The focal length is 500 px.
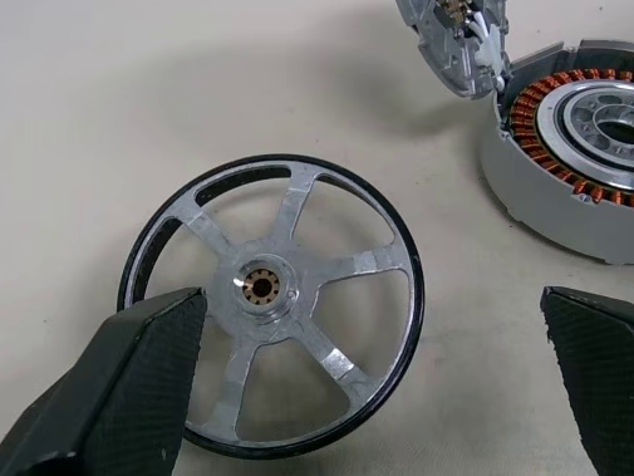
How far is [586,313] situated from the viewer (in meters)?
0.08

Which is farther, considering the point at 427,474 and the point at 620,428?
the point at 427,474

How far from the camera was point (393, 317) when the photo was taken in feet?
0.49

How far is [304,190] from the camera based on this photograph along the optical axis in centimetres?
14.1

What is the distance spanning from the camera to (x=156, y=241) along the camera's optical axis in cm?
14.4

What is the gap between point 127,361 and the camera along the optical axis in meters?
0.07

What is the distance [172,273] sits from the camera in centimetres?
16.1

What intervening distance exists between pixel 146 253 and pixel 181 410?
65 mm

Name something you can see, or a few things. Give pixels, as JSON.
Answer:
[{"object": "wheel", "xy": [271, 354]}]

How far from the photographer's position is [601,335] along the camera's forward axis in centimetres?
7.9

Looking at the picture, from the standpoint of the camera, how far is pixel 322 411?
0.13 m

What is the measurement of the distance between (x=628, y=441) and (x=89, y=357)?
0.08 metres

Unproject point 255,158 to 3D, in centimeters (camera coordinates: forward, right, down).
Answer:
(14.7, -1.8, -2.3)

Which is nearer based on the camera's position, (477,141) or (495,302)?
(495,302)

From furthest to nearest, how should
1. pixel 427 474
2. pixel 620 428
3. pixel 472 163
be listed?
pixel 472 163, pixel 427 474, pixel 620 428

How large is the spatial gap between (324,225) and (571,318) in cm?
9.5

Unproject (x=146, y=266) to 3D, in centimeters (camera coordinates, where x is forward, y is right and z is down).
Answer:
(14.3, -4.9, 0.9)

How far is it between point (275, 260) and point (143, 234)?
0.04 meters
